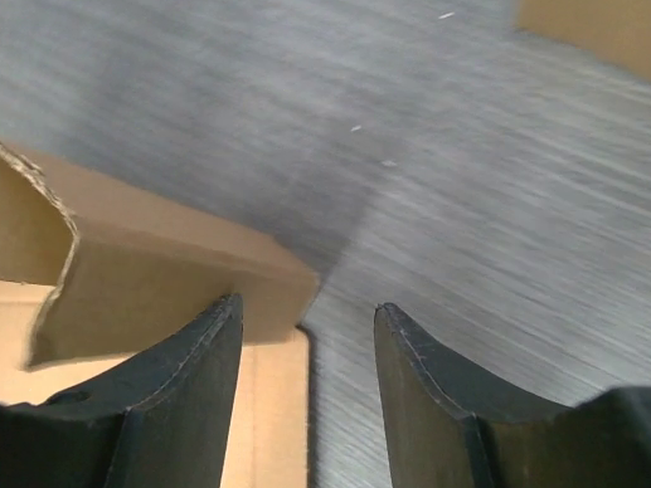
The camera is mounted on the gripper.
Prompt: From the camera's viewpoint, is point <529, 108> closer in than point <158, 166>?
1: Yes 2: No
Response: 1

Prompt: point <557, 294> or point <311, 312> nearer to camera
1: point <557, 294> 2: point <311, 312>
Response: 1

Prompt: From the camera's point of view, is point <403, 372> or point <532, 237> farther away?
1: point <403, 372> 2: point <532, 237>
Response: 2

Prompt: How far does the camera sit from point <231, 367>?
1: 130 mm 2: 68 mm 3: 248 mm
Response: 1

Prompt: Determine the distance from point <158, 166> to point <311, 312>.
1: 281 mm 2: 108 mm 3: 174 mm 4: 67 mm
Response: 2

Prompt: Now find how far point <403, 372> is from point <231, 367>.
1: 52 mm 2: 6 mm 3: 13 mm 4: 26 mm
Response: 1

